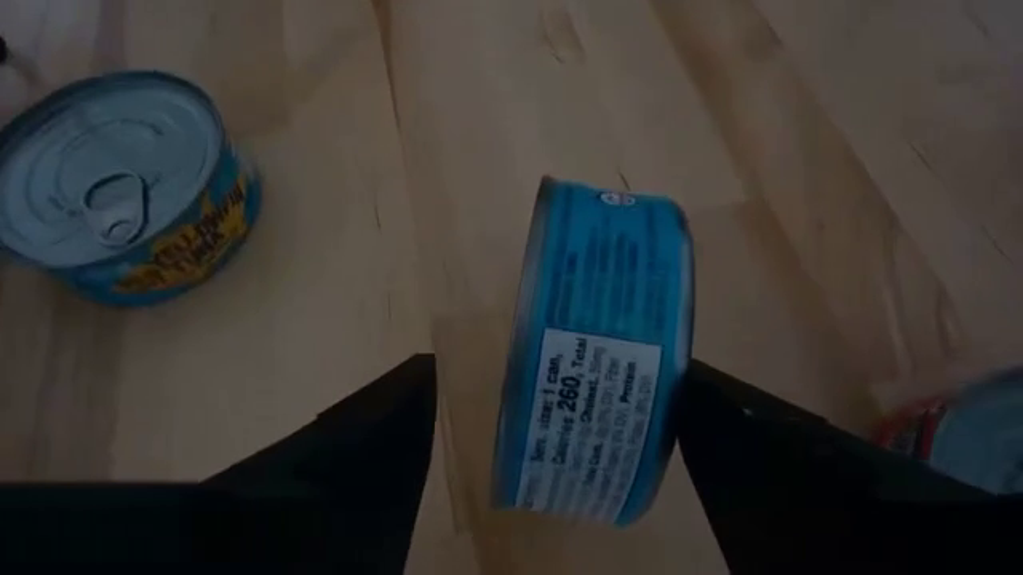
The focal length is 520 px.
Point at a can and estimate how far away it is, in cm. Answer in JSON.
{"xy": [130, 184], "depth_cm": 17.4}
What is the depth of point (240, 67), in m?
0.238
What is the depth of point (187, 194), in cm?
17.0
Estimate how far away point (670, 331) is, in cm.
9.0
